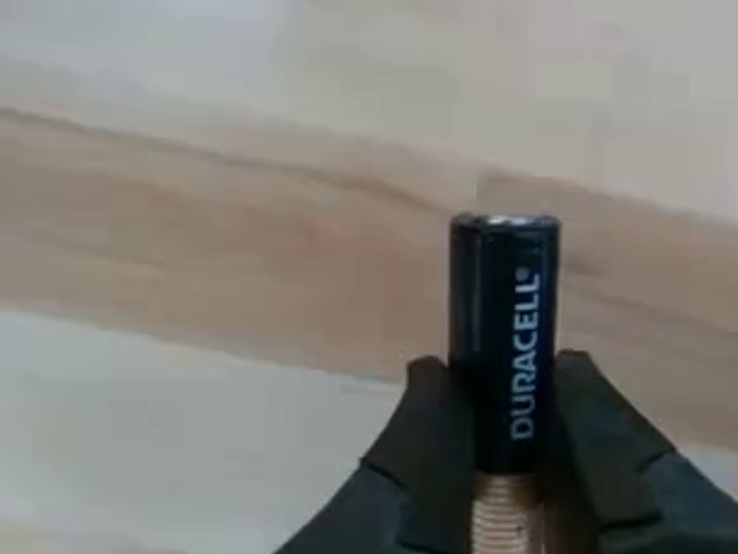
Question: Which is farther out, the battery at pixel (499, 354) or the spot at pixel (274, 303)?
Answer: The spot at pixel (274, 303), I'd say.

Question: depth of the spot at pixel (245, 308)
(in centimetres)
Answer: It's 14.4 centimetres away.

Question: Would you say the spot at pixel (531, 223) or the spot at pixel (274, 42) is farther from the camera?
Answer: Probably the spot at pixel (274, 42).

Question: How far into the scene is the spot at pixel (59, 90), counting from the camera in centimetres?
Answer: 13.4 centimetres.

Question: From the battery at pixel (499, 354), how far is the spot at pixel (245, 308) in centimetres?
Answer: Looks like 6.3 centimetres.

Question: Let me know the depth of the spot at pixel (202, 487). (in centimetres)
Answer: About 15.3 centimetres from the camera.

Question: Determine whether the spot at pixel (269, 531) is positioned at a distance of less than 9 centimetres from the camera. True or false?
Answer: False

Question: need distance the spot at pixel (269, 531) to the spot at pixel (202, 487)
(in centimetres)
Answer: About 1.6 centimetres.

